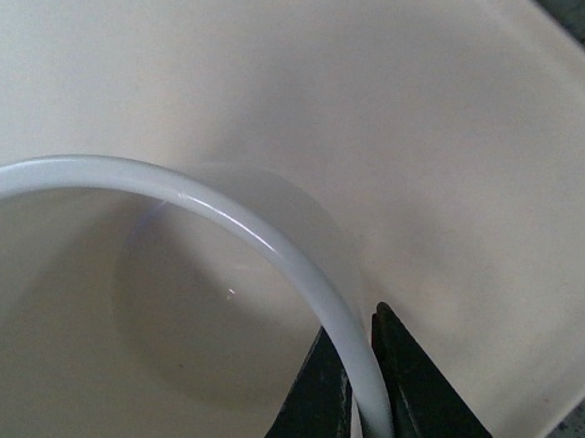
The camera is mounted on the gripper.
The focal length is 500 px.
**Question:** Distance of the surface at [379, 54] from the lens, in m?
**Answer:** 0.187 meters

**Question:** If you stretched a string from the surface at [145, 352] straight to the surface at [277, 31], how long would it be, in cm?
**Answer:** 12.6 centimeters

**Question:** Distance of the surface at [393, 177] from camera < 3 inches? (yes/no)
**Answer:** no

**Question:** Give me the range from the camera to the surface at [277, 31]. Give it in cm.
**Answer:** 18.9 centimeters

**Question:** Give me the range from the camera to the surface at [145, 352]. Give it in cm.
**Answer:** 17.0 centimeters

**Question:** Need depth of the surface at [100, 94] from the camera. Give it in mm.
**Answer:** 192 millimeters

